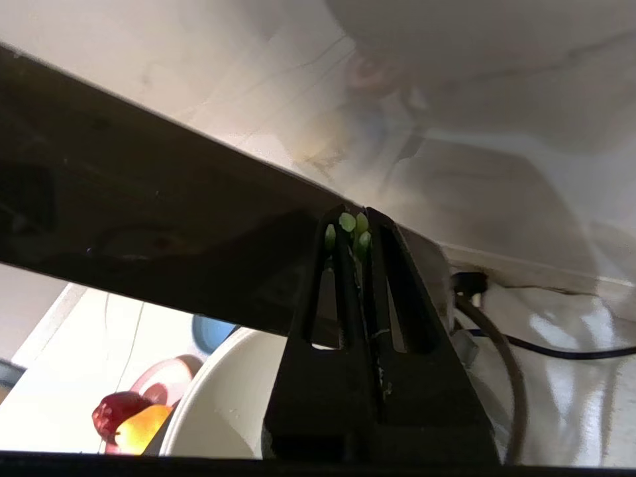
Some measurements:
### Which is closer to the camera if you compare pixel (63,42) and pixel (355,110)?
Pixel (355,110).

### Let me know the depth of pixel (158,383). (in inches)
26.5 inches.

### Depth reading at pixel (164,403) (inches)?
25.3 inches.

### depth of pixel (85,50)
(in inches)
18.8 inches.

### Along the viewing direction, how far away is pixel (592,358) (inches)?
15.1 inches.

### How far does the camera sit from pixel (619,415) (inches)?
13.9 inches.

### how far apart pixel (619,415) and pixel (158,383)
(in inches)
23.7 inches.

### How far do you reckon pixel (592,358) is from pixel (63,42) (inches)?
24.8 inches.

